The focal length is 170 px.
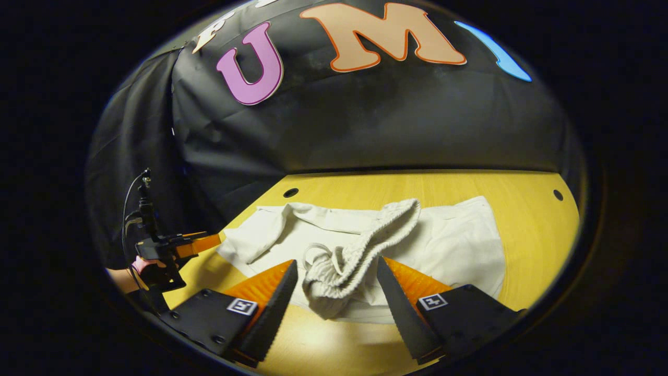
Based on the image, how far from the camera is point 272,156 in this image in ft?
1.869

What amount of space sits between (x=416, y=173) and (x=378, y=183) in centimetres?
12.1

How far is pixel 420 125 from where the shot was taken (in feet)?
1.132

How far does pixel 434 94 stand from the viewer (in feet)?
0.896

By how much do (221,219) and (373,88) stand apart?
0.798 meters

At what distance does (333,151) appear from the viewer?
1.618 ft

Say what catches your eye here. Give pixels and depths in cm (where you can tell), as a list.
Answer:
- booth wall (391,119): 36.5 cm
- tabletop (522,193)

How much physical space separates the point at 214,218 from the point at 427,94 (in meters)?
0.904

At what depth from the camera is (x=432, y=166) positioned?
41.8cm

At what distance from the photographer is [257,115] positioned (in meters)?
0.442

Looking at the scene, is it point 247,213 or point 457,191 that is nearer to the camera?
point 457,191

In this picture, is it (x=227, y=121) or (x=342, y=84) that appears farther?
(x=227, y=121)

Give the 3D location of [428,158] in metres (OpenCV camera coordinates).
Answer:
(0.256, -0.104, 0.401)

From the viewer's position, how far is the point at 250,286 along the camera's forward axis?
90 mm

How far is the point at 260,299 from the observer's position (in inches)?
3.00

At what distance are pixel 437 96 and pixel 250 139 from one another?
59.6cm

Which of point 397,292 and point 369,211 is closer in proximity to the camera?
point 397,292

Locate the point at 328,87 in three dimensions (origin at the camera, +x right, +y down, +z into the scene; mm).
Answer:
(-16, -296, 345)
